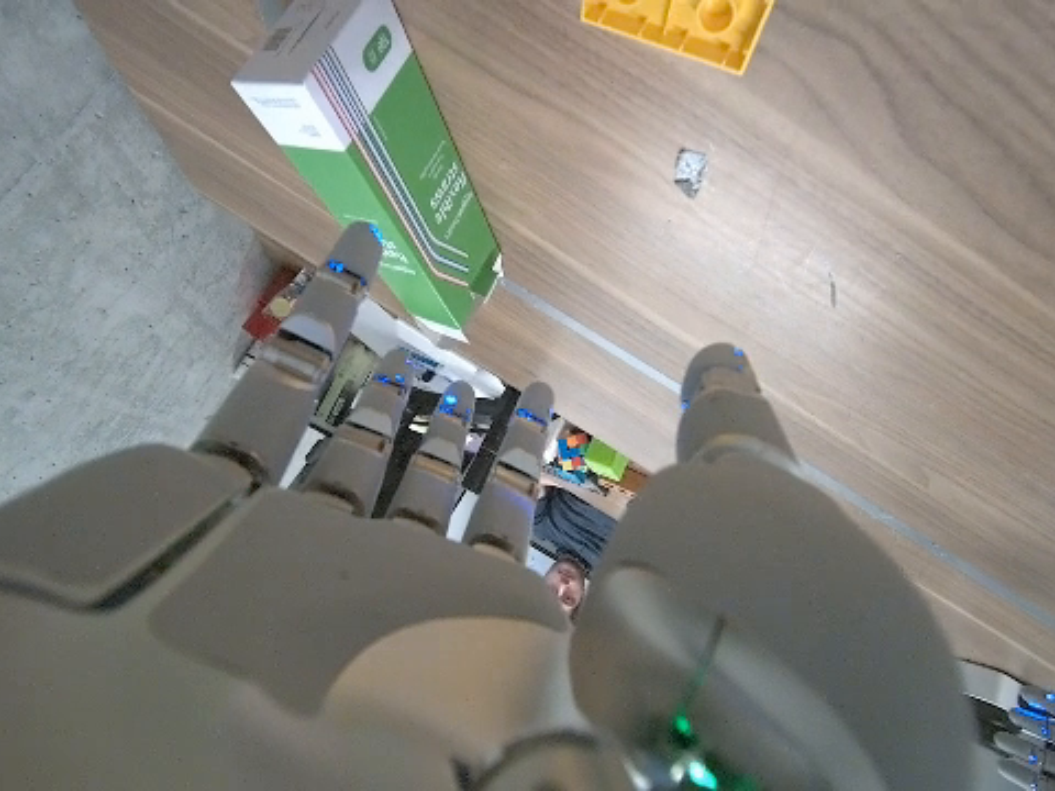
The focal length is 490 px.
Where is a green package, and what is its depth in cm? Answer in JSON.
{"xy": [365, 132], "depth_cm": 26.4}
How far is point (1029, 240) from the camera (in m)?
0.20
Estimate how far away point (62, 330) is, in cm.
58.1
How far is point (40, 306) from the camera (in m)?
0.54
